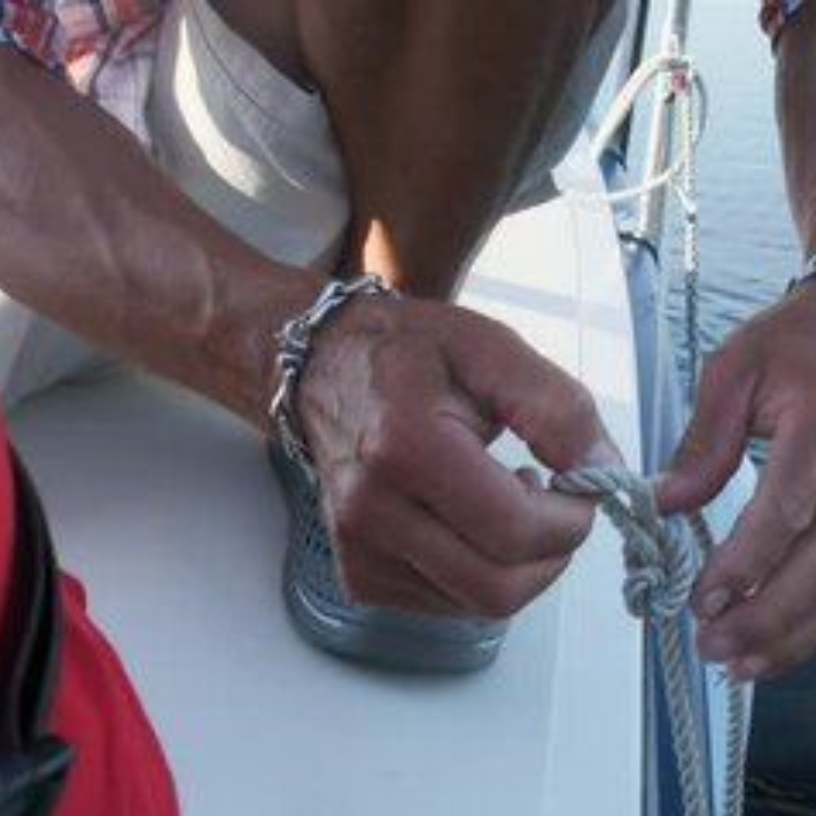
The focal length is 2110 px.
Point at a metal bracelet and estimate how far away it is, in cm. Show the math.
Location: (301, 356)
Opposite edges: (277, 438), (339, 280)
Size in pixels = √((339 − 277)² + (438 − 280)²) = 170 px
Real size ≈ 6.3 cm
Depth = focal length × real size ÷ size in pixels = 2110 × 6.3 ÷ 170 = 78.2 cm
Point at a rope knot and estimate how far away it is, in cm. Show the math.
Location: (642, 538)
Opposite edges: (593, 466), (683, 607)
Size in pixels = √((683 − 593)² + (607 − 466)²) = 167 px
Real size ≈ 5.9 cm
Depth = focal length × real size ÷ size in pixels = 2110 × 5.9 ÷ 167 = 74.5 cm
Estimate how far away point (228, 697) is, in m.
0.963
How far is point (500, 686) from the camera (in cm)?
100.7
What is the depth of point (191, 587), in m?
1.033
